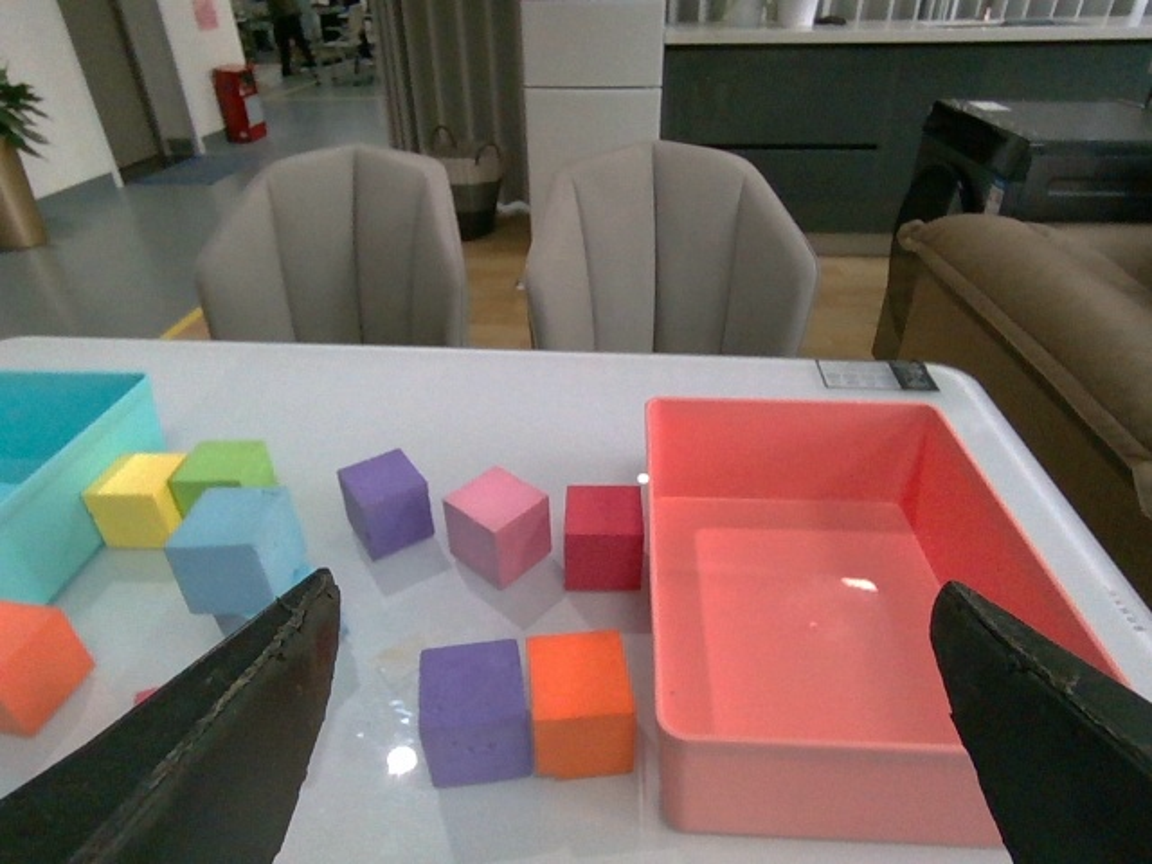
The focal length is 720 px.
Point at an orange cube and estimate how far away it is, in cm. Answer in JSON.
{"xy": [580, 697], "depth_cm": 41.0}
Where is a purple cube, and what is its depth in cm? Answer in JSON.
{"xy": [472, 708], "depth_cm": 40.5}
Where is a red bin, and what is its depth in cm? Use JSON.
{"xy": [818, 792], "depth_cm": 37.0}
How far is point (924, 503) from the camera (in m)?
0.60
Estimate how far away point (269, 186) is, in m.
1.18
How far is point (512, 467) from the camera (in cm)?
70.9
